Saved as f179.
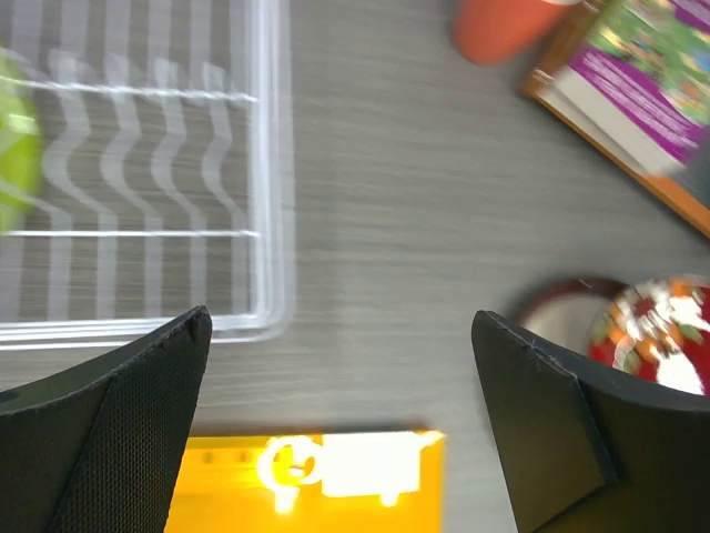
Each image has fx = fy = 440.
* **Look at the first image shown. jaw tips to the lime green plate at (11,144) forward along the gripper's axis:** 6.9 in.
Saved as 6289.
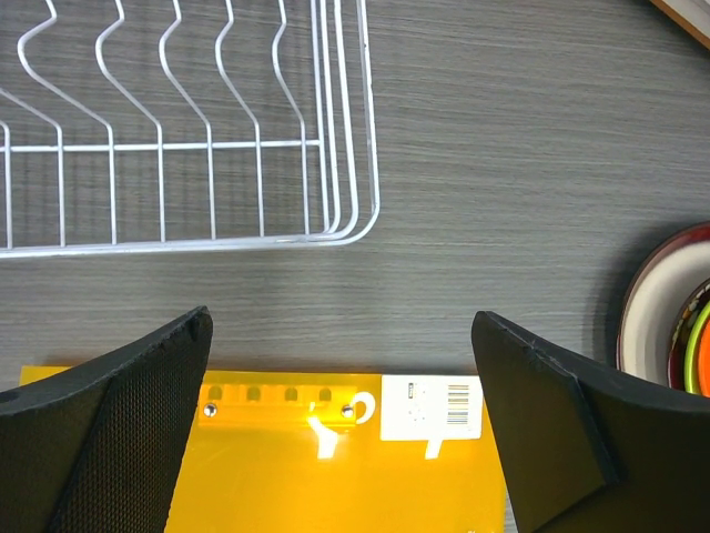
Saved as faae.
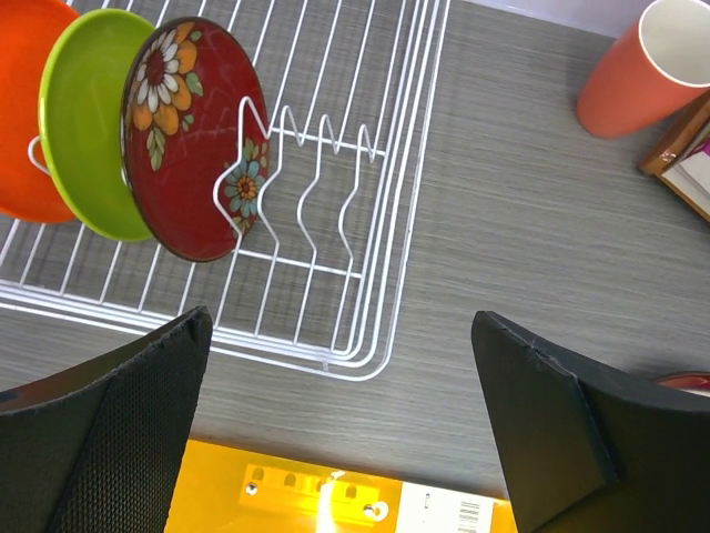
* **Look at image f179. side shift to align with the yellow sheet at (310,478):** Left 1.1 in.
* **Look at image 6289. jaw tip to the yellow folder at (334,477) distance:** 6.9 in.
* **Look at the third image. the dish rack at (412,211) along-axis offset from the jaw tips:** 7.9 in.
